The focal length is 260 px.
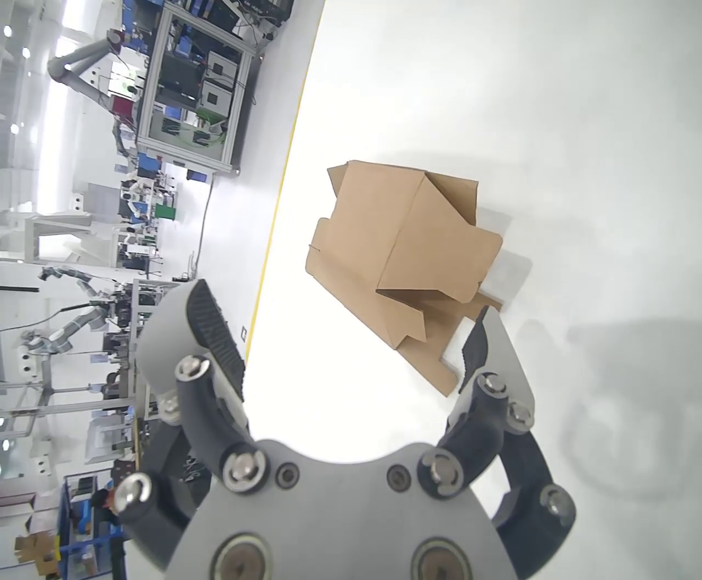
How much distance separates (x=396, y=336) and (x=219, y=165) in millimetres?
2974

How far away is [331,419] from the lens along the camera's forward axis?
0.293 m

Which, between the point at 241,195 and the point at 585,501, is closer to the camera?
the point at 585,501

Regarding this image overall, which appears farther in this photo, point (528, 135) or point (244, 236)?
point (244, 236)

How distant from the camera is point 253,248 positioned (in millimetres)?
2276

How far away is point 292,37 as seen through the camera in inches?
76.99

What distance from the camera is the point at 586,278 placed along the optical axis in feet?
0.448

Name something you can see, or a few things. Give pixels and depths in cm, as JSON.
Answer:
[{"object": "carton", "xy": [405, 246], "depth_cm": 16.6}]

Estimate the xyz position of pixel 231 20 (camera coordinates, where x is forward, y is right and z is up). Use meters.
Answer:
(2.220, -1.022, 2.507)

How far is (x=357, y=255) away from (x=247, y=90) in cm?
338.6

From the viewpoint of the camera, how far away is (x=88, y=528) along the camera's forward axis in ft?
10.354

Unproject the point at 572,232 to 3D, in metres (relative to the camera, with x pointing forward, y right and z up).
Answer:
(0.143, 0.131, 0.034)

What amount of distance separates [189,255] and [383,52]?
488.8 centimetres

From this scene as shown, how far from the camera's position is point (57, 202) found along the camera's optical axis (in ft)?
17.402

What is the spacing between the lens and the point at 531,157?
0.532 feet

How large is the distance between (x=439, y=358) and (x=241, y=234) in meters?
2.625

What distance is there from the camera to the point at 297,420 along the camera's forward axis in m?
0.348

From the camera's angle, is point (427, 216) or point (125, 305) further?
point (125, 305)
